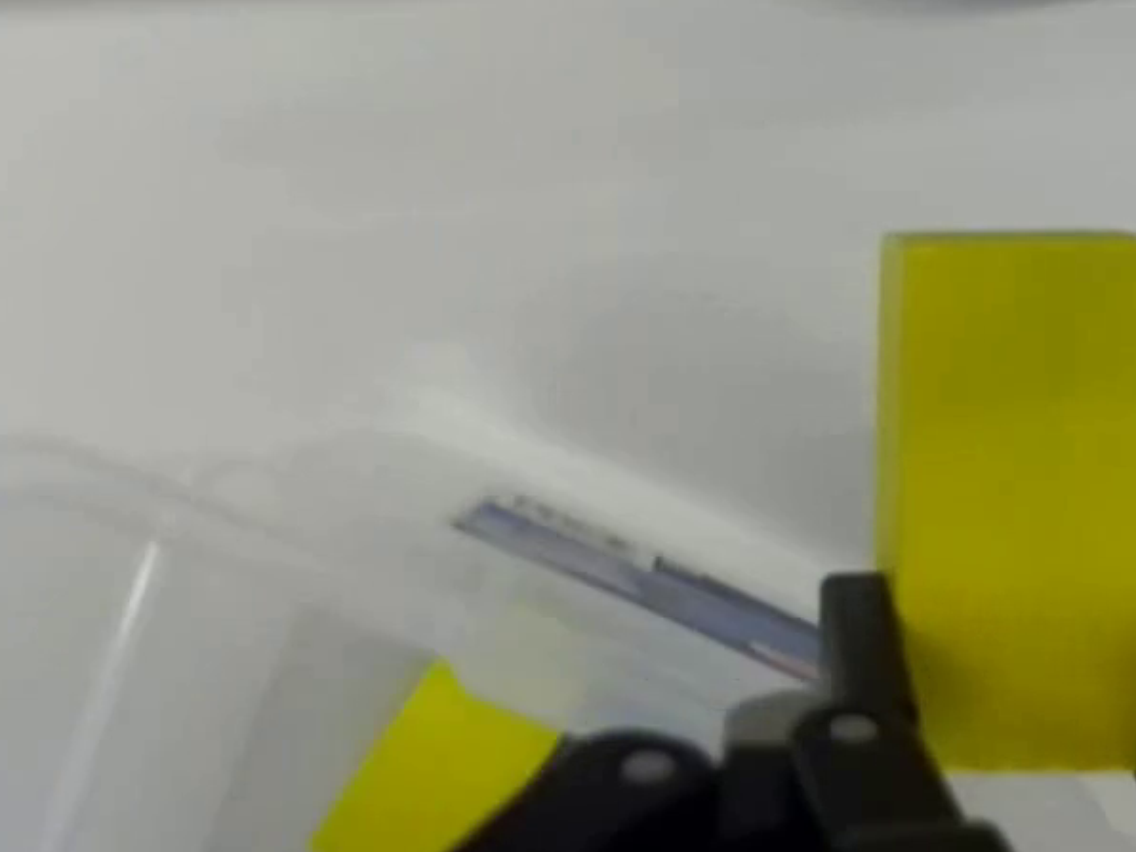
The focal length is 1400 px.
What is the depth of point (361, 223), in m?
0.271
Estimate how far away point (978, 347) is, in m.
0.146
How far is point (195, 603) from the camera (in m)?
0.301
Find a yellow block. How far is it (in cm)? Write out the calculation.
Location: (1032, 317)
Opposite edges: (1014, 767), (1031, 235)
Size in pixels = √((1031 − 1014)² + (767 − 235)²) = 532 px
Actual size ≈ 5.7 cm
Depth = focal length × actual size ÷ size in pixels = 1400 × 5.7 ÷ 532 = 15.0 cm
